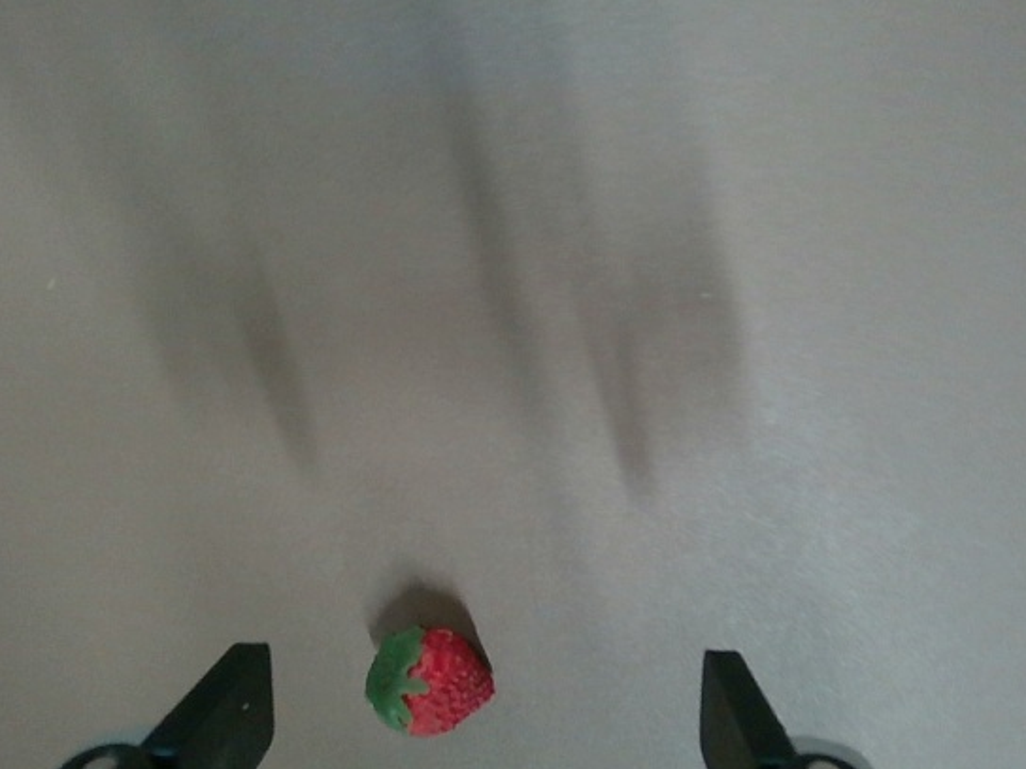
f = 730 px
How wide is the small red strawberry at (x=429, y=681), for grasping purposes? 0.031 m.
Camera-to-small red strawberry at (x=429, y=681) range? 0.201 m.
